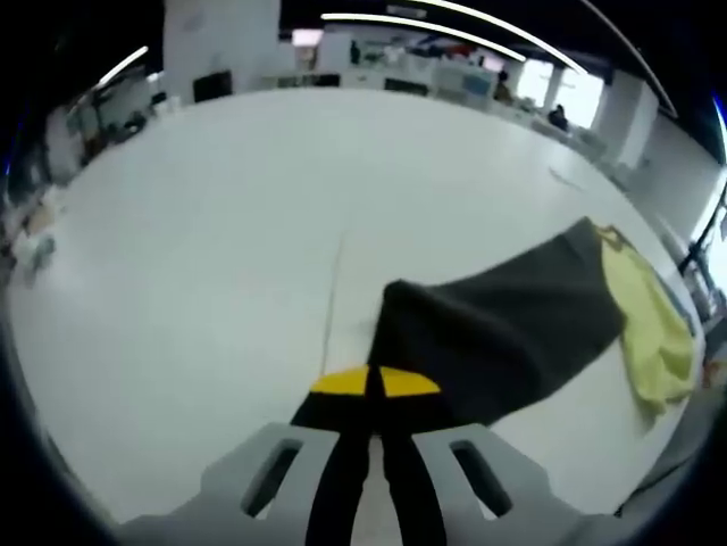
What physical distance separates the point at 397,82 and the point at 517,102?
129.3cm

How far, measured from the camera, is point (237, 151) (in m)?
0.287

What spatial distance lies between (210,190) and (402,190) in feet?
0.710

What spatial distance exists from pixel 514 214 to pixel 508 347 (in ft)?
0.608

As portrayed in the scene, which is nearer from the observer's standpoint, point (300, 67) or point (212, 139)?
point (212, 139)

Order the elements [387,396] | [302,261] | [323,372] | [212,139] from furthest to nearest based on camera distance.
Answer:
[212,139], [302,261], [323,372], [387,396]

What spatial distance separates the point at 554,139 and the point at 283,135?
8.927 ft

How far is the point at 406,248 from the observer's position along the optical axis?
18.8 cm

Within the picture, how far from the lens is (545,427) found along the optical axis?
0.324 feet

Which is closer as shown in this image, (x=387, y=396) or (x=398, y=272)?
(x=387, y=396)

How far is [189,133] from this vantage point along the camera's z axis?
374 mm

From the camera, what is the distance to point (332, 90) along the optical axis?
67.4 cm

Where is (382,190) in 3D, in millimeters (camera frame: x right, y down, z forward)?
(9, -78, 241)

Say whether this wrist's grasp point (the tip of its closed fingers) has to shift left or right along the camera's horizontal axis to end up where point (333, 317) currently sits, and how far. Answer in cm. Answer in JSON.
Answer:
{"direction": "left", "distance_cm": 2.1}

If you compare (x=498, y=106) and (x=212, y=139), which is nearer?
(x=212, y=139)

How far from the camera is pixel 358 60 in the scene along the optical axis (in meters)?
3.859

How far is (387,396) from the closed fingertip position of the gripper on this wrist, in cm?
4.4

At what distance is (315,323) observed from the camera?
0.453 ft

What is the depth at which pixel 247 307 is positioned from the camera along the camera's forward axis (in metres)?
0.138

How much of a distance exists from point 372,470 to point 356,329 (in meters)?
0.082

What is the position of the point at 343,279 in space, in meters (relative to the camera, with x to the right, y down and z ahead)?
(-0.020, 0.009, 0.162)

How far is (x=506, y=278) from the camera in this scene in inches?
6.96

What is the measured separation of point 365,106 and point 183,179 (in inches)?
18.06

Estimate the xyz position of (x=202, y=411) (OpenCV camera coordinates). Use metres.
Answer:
(-0.094, 0.079, 0.090)

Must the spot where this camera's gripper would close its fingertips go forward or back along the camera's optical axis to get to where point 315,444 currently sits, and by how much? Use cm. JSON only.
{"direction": "back", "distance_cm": 7.0}

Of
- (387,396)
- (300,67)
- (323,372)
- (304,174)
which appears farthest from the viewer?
(300,67)

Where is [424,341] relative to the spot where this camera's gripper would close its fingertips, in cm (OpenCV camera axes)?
(3.2, -0.7, 0.8)
